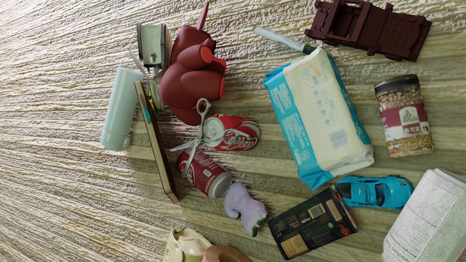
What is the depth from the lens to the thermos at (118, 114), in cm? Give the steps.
Opposite edges: (133, 69), (111, 150)
Actual size parallel to the image plane ≈ 21.0 cm
Size in the image = √((133 − 111)² + (150 − 69)²) = 84 px
Focal length ≈ 330 px
Distance = focal length × actual size ÷ size in the image = 330 × 21.0 ÷ 84 = 82.5 cm
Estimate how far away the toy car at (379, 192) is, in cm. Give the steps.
Opposite edges: (337, 191), (413, 191)
Actual size parallel to the image plane ≈ 11.0 cm
Size in the image = 413 − 337 = 76 px
Distance = focal length × actual size ÷ size in the image = 330 × 11.0 ÷ 76 = 47.8 cm
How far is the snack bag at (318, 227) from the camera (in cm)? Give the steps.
Opposite edges: (276, 243), (346, 208)
Actual size parallel to the image plane ≈ 12.7 cm
Size in the image = √((346 − 276)² + (243 − 208)²) = 78 px
Distance = focal length × actual size ÷ size in the image = 330 × 12.7 ÷ 78 = 53.7 cm
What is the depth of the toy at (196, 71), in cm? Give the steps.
Opposite edges: (208, 3), (171, 111)
Actual size parallel to the image plane ≈ 22.2 cm
Size in the image = √((208 − 171)² + (111 − 3)²) = 114 px
Distance = focal length × actual size ÷ size in the image = 330 × 22.2 ÷ 114 = 64.3 cm
